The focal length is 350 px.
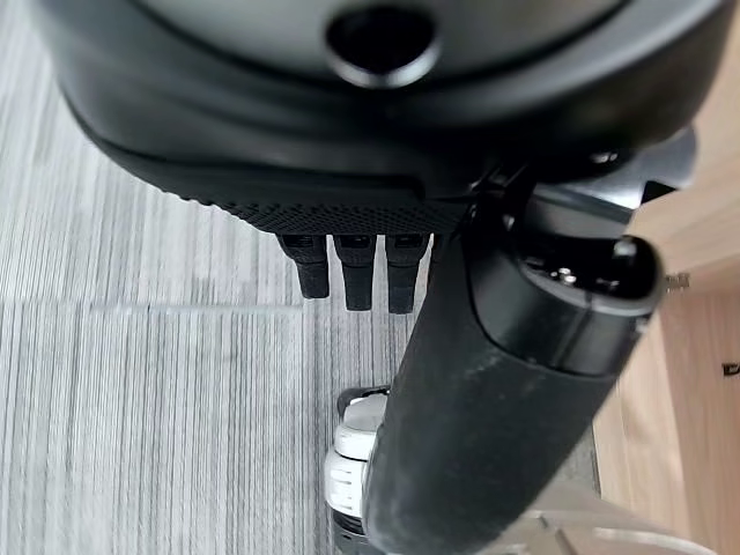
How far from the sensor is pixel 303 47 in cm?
4.5

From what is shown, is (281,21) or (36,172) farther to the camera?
(36,172)

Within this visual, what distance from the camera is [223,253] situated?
0.564 metres

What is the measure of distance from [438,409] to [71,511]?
2.180ft

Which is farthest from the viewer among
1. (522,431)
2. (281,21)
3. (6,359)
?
(6,359)

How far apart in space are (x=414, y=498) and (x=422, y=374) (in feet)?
0.108

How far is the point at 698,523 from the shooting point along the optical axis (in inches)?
21.55

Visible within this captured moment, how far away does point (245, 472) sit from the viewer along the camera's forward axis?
524mm

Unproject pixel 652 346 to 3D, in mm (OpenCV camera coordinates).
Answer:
(425, 88, 566)

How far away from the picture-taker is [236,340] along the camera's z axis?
54.8cm

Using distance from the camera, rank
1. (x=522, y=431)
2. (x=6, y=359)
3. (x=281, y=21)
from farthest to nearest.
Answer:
(x=6, y=359), (x=522, y=431), (x=281, y=21)

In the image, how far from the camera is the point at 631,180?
5.2 centimetres

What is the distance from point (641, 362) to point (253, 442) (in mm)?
616

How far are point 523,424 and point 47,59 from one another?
0.869 metres

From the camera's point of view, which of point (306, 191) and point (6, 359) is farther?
point (6, 359)

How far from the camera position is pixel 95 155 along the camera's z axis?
55.3 cm

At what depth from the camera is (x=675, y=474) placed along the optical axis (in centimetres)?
55.1

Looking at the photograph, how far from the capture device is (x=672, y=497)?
546 millimetres

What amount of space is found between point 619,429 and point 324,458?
0.463 metres

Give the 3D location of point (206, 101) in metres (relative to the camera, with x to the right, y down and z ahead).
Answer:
(-0.027, -0.028, 0.052)

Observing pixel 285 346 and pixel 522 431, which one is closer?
pixel 522 431

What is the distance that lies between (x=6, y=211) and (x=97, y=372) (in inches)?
11.11

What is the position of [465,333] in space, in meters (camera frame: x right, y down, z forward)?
(0.015, 0.008, 0.066)
